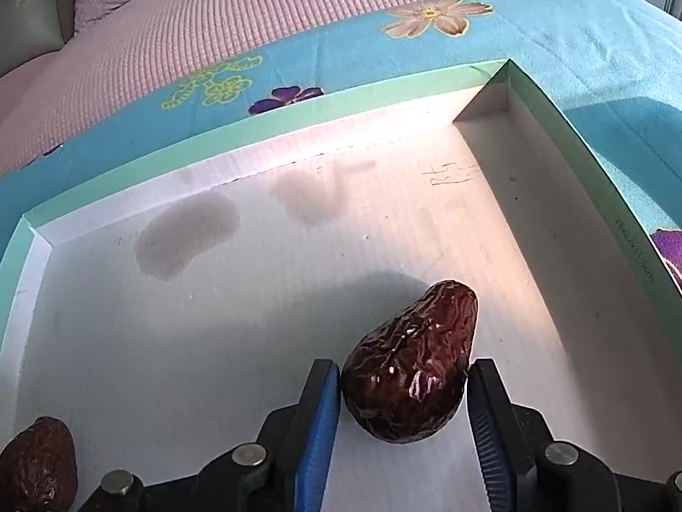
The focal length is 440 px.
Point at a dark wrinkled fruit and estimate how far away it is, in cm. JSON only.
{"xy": [403, 379], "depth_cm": 11.2}
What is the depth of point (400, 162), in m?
0.20
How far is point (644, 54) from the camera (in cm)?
23.7
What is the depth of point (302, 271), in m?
0.18
